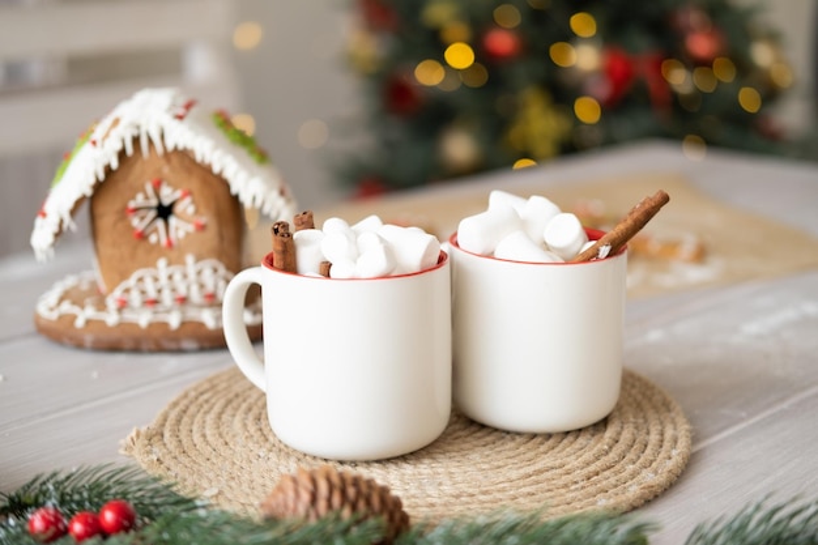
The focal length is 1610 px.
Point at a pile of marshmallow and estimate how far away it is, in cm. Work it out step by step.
Location: (365, 248)
Endpoints: (295, 248), (439, 250)
Span in pixels = sqrt((439 - 295)^2 + (250 - 248)^2) = 144 px
Real span: about 6.9 cm
Distance from the camera = focal length * real span / span in pixels = 1610 * 6.9 / 144 = 77.1 cm
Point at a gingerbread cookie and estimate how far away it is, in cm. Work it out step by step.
Location: (157, 225)
Endpoints: (97, 348), (209, 110)
Span in pixels = sqrt((209 - 97)^2 + (348 - 110)^2) = 263 px
Real span: about 16.1 cm
Distance from the camera = focal length * real span / span in pixels = 1610 * 16.1 / 263 = 98.6 cm
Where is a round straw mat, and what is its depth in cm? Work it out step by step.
Location: (433, 475)
Endpoints: (123, 447), (684, 463)
Span in pixels = sqrt((684 - 123)^2 + (463 - 447)^2) = 561 px
Real span: about 27.6 cm
Distance from the camera = focal length * real span / span in pixels = 1610 * 27.6 / 561 = 79.2 cm
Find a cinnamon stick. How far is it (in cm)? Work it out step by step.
Location: (625, 228)
Endpoints: (571, 262), (667, 194)
Span in pixels = sqrt((667 - 571)^2 + (262 - 194)^2) = 118 px
Real span: about 5.8 cm
Distance from the camera = focal length * real span / span in pixels = 1610 * 5.8 / 118 = 79.1 cm
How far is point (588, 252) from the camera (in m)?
0.800
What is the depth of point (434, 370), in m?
0.789
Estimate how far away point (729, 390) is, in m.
0.901
